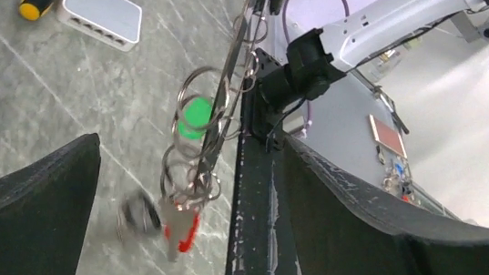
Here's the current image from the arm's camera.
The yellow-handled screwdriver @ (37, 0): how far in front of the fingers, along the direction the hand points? Close to 10.5 inches.
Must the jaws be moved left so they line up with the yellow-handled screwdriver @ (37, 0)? yep
